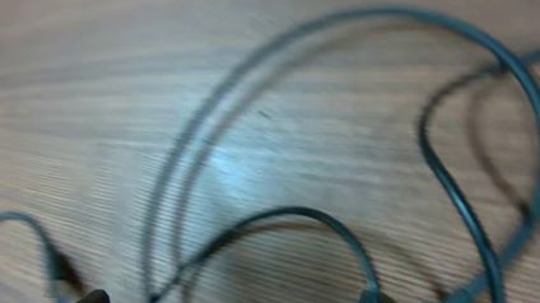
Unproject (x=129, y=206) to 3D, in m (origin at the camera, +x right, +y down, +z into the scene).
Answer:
(-0.078, 0.031, 0.224)

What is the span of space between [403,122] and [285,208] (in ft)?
0.20

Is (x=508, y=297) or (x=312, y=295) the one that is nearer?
(x=508, y=297)

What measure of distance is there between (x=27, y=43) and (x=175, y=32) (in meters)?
0.17

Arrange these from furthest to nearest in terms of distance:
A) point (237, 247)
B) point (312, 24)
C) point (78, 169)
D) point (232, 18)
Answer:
point (78, 169) > point (232, 18) > point (312, 24) > point (237, 247)

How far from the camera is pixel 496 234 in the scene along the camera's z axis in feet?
0.47

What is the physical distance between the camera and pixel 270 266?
0.17 m

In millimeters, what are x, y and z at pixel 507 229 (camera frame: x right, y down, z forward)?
(78, 26, 141)

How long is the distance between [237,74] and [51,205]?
15.0cm

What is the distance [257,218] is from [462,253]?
0.08m

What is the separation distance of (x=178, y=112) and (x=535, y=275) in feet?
0.57

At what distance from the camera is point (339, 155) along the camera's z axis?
177mm

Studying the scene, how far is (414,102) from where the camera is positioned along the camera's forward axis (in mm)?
170

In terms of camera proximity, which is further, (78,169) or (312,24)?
(78,169)

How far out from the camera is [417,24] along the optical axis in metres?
0.18

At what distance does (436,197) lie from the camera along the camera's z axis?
154 mm

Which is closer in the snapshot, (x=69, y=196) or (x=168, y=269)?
(x=168, y=269)

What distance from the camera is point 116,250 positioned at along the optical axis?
0.713ft

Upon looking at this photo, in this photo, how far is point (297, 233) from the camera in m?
0.17

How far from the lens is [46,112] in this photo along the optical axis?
29.2 cm

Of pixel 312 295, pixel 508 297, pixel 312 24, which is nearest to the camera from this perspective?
pixel 508 297

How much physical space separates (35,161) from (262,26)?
0.614ft

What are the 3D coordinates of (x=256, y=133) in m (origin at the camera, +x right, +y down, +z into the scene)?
(-0.007, -0.009, 0.200)
